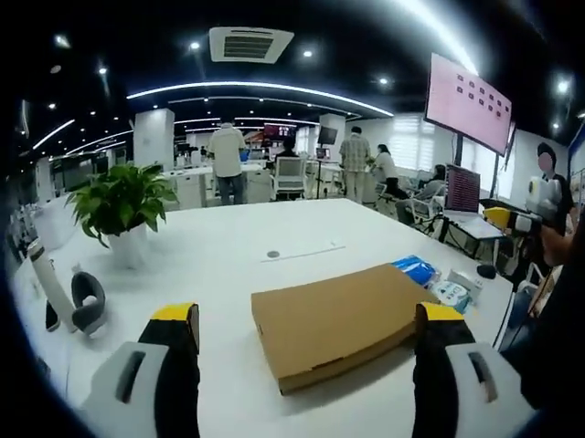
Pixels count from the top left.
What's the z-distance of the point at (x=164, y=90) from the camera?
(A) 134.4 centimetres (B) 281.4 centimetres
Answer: B
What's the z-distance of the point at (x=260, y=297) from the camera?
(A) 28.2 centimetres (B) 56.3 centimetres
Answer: A
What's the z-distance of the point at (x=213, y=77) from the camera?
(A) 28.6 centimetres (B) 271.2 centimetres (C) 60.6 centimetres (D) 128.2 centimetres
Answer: B
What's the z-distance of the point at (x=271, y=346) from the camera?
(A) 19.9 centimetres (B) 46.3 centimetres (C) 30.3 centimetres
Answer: A
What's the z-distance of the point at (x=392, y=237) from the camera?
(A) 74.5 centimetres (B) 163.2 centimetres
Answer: A
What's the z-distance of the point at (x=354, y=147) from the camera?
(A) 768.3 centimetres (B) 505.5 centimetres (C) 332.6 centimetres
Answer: C
